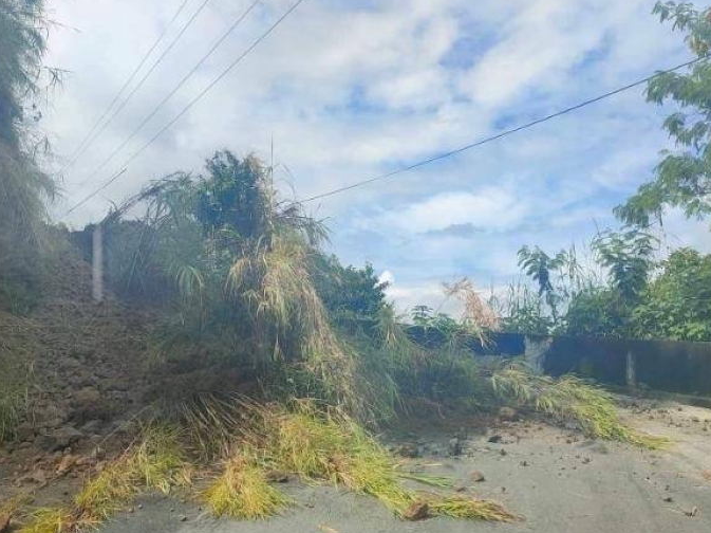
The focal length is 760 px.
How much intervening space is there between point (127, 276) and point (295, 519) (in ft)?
17.3

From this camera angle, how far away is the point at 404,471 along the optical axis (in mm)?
6501

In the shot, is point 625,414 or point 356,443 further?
point 625,414

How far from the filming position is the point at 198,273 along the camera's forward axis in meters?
8.62

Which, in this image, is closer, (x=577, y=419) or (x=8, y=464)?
(x=8, y=464)

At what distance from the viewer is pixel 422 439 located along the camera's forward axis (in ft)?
26.9

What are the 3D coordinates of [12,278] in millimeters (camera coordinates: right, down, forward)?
(-3900, 142, 8367)

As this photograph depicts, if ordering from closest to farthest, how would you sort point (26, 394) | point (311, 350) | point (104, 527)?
1. point (104, 527)
2. point (26, 394)
3. point (311, 350)

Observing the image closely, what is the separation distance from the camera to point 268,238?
29.6ft

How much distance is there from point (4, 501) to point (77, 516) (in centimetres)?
50

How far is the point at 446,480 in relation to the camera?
629cm

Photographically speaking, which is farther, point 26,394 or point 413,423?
point 413,423

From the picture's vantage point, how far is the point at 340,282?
9680 millimetres

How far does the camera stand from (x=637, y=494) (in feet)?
21.0

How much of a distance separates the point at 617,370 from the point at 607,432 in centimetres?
711

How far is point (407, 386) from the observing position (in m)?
9.70

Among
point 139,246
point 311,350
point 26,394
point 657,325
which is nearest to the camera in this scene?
point 26,394

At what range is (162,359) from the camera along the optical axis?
790cm

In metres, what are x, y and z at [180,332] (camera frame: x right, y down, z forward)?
(-1.94, 0.73, 8.30)

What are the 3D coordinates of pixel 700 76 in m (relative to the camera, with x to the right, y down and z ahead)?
(6.19, -3.43, 13.87)

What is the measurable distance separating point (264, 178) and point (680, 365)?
944 centimetres

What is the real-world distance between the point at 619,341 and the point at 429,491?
1093cm

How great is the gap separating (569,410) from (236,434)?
4.73 m
